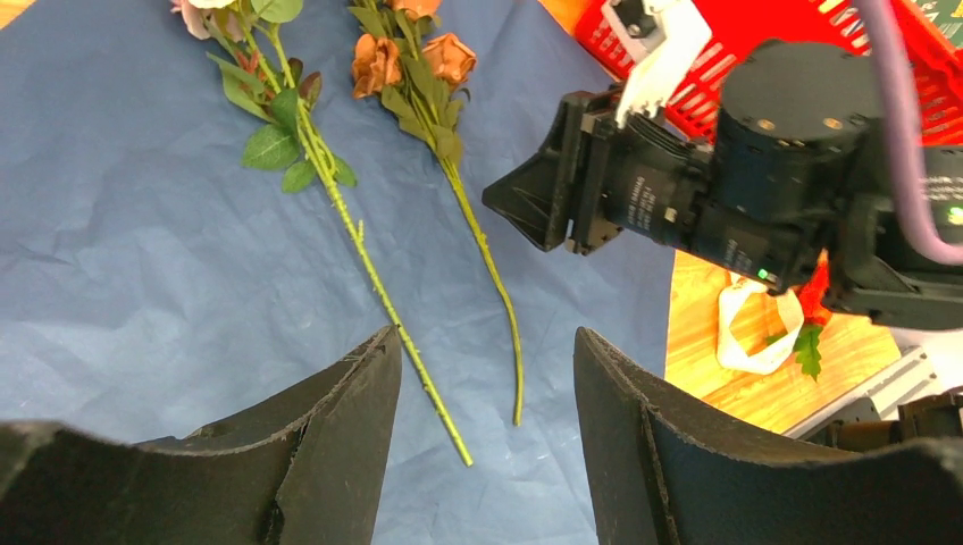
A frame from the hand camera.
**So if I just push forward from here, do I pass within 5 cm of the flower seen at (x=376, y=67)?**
no

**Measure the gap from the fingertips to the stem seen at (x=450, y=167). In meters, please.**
approximately 0.278 m

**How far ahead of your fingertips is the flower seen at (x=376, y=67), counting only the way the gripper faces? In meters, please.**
approximately 0.275 m

